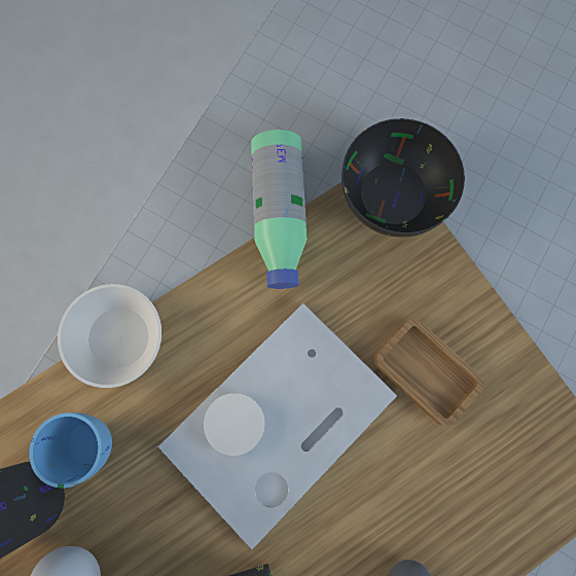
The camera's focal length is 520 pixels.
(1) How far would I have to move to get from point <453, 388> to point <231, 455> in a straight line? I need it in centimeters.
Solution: 21.4 centimetres.
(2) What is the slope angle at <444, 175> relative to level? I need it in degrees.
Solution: 60 deg.
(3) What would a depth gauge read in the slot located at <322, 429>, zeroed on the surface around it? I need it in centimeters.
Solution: 0.9 centimetres.
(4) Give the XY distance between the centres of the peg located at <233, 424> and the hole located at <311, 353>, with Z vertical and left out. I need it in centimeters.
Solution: 9.6 centimetres.
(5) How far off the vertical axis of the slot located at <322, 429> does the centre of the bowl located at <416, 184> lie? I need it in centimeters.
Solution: 24.3 centimetres.
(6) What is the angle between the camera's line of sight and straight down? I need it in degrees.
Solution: 11 deg.
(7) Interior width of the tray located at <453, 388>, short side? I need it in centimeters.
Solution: 4.6 centimetres.
